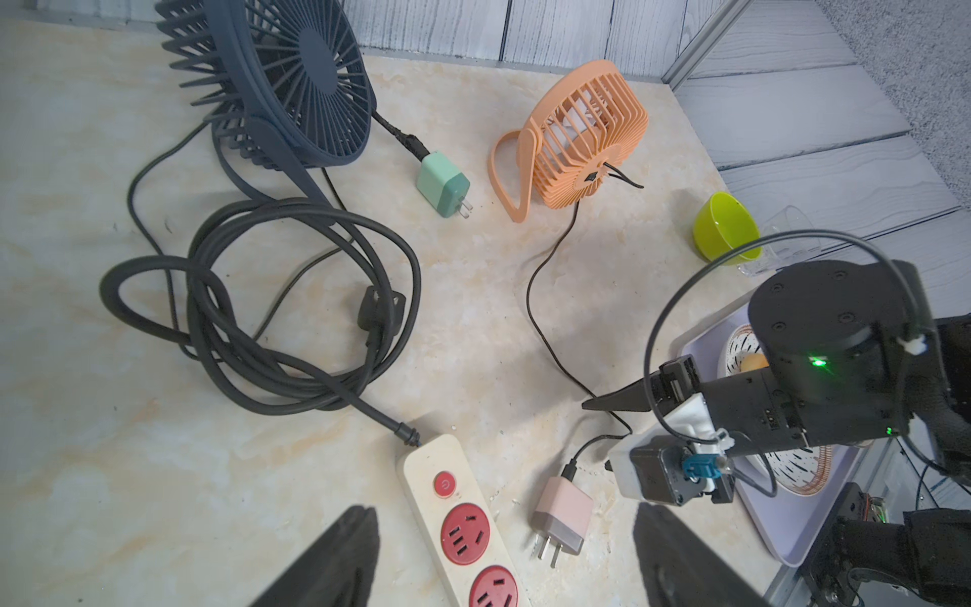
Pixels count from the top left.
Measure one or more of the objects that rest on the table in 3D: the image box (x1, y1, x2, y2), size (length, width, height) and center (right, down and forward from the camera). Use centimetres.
- green charger: [416, 151, 471, 218], [5.8, 3.3, 4.1], [-4.0, -10.4, 34.6] cm

